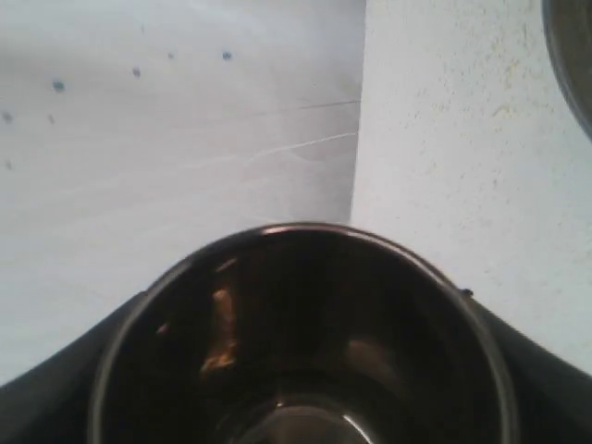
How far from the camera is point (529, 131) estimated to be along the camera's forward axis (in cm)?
33.5

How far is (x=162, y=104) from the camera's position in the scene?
535 millimetres

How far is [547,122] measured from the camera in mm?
320

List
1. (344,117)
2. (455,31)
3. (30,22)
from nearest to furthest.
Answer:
(455,31) → (30,22) → (344,117)

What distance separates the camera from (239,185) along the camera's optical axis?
24.92 inches

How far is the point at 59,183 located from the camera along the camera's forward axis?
53.3cm

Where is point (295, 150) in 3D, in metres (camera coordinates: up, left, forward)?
(0.072, -0.001, 0.639)

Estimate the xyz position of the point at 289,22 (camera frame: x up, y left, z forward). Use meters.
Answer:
(0.212, 0.005, 0.541)

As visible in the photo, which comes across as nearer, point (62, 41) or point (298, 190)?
point (62, 41)

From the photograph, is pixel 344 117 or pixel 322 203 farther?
pixel 322 203

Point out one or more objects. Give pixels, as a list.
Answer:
- steel cup (305,278)

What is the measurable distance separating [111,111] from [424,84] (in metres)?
0.34

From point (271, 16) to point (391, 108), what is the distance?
7.02 inches

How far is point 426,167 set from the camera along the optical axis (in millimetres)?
456

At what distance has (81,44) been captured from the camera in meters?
0.47

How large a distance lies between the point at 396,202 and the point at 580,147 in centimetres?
23.5

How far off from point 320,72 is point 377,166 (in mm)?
149

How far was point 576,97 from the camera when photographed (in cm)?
22.5
